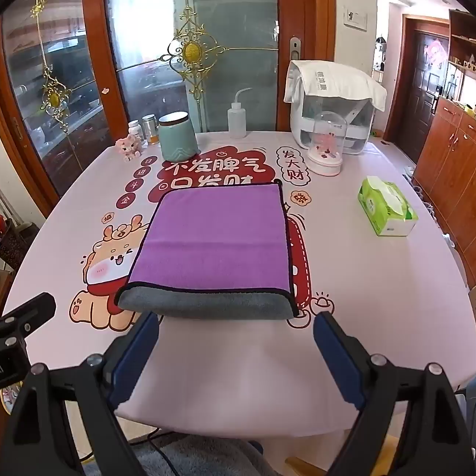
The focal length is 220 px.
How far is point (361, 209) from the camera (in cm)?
47.2
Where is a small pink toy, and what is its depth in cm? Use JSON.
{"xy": [130, 146], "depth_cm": 64.3}
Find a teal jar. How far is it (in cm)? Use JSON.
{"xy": [179, 144], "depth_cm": 57.7}
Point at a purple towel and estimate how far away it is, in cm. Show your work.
Pixel: (213, 256)
Endpoints: (138, 250), (289, 250)
Apparent size = 289 - 138 = 151 px
True size ≈ 29.0 cm
Depth = focal length × true size / apparent size = 220 × 29.0 / 151 = 42.3 cm
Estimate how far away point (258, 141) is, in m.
0.695
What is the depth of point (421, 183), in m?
1.620
